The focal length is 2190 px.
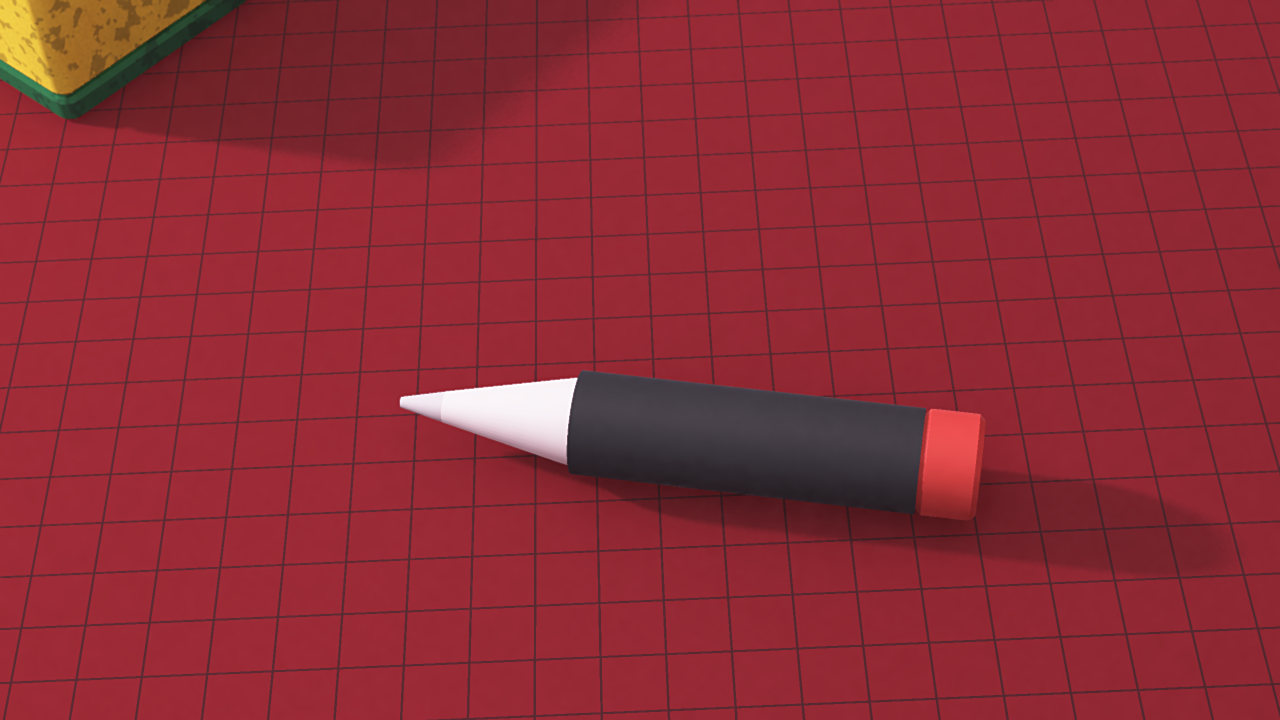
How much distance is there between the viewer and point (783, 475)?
378 millimetres

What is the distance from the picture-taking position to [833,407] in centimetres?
37.9

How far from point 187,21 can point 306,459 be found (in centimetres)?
12.4

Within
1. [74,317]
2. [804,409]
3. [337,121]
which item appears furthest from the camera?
[337,121]

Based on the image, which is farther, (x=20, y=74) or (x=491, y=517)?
(x=20, y=74)

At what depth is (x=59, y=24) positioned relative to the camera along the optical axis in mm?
445

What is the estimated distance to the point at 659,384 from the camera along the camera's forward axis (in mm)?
385

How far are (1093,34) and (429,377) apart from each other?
166 millimetres

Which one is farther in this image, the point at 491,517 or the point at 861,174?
the point at 861,174

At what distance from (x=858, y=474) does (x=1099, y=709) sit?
5.6 cm

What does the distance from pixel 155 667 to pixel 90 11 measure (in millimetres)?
150

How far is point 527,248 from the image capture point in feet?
1.42

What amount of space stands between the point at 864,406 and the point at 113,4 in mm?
185

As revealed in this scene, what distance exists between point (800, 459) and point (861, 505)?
0.01 m

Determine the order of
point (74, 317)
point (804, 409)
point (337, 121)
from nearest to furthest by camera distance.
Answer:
point (804, 409) < point (74, 317) < point (337, 121)

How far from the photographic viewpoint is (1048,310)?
1.370 ft

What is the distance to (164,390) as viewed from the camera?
0.41m

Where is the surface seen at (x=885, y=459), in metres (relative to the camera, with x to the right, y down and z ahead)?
(0.042, 0.017, 0.374)

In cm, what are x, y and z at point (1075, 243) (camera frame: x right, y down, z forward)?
(8.5, -2.3, 42.9)

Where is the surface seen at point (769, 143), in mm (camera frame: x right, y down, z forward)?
(27, -45, 451)

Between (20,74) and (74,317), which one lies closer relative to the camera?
(74,317)

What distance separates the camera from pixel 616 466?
38.3 centimetres

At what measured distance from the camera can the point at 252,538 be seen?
1.272 feet
